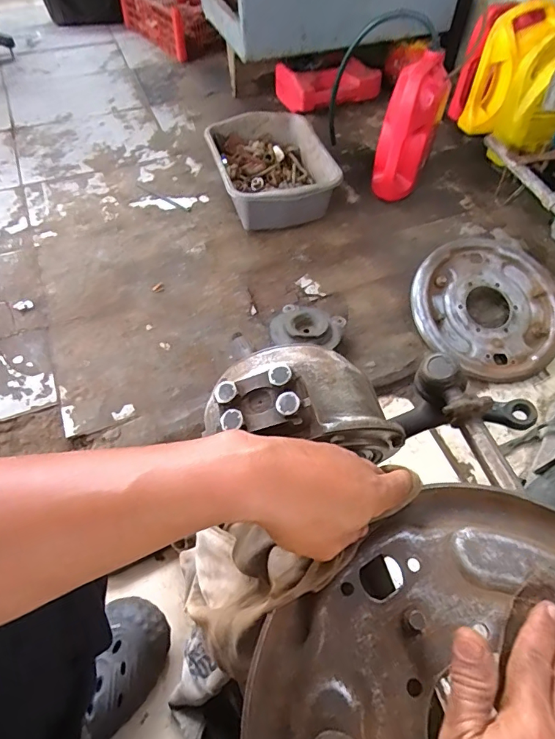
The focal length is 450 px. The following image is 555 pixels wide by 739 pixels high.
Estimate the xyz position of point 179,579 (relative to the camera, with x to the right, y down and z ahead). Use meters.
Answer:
(-0.140, 0.300, 0.646)

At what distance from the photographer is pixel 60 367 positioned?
31.93 inches

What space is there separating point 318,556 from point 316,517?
0.034 meters

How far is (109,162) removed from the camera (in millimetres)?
1142

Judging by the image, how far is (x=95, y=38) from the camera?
54.36 inches

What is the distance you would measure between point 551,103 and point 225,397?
3.137 feet

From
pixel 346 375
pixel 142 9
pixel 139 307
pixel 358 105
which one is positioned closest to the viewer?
pixel 346 375

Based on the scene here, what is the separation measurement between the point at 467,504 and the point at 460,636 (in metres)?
0.112

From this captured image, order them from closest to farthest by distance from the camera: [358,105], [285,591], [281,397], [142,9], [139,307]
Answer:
[285,591], [281,397], [139,307], [358,105], [142,9]

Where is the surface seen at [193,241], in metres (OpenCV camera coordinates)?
(-0.188, -0.287, 1.010)

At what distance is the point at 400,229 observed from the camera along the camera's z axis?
1.037m

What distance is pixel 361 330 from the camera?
2.886 feet

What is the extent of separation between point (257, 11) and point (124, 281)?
637mm

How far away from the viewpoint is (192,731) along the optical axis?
534 mm

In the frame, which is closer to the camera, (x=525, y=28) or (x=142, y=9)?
(x=525, y=28)

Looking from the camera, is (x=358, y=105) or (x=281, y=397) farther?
(x=358, y=105)

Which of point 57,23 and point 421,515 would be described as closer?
point 421,515

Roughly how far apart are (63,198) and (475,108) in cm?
101.8

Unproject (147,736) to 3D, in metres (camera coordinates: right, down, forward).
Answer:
(-0.157, 0.442, 0.544)

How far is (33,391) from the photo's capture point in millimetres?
783

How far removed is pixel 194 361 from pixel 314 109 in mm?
826

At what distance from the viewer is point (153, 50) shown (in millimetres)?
1371

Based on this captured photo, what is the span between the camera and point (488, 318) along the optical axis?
88.2 centimetres
